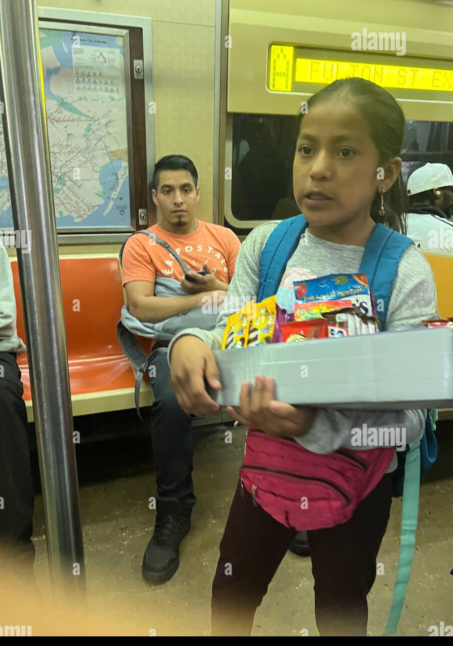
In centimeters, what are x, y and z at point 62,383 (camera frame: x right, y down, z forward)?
(-15, 5, 41)

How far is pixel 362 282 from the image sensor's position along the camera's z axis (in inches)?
24.2

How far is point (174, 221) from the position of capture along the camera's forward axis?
2.06 metres

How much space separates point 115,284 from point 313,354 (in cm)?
207

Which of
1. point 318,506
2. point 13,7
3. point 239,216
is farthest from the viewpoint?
point 239,216

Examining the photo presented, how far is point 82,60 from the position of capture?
2141 mm

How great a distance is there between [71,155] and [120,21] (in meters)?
0.65

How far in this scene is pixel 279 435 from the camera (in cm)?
61

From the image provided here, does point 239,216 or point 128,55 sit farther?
point 239,216

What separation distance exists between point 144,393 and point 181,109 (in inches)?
57.1

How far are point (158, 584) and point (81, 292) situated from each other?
1369 mm

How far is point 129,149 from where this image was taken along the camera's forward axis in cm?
232

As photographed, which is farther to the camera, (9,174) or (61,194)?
(61,194)

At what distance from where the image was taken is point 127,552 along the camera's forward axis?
1724mm

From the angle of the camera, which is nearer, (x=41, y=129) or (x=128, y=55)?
(x=41, y=129)

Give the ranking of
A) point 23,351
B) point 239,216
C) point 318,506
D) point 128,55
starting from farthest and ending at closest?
point 239,216, point 128,55, point 23,351, point 318,506

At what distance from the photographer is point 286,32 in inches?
91.0

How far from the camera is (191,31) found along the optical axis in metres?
2.27

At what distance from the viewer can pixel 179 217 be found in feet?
6.72

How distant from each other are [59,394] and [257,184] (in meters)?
2.39

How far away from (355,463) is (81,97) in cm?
214

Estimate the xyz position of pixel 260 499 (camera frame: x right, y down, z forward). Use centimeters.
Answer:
(6, 32, 81)

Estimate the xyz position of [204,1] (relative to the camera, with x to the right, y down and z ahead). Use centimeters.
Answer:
(-10, -156, 224)
